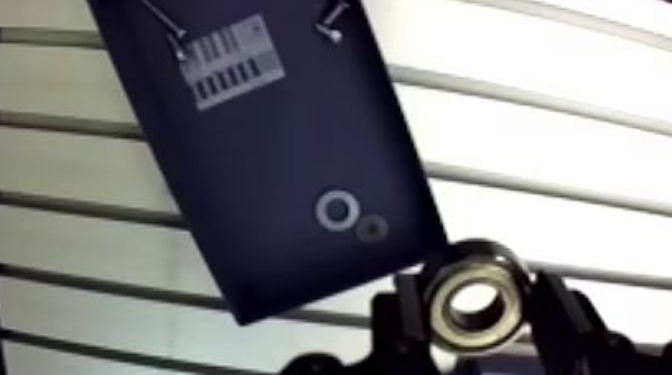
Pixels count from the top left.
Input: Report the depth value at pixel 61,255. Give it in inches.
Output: It's 14 in away.
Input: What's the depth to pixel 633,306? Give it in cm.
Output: Depth: 38 cm.
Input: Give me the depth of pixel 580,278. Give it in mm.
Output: Its depth is about 373 mm.
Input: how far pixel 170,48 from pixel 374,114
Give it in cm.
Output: Somewhere around 11 cm.
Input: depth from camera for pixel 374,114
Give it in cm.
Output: 33 cm, roughly.
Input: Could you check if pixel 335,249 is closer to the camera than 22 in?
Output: yes
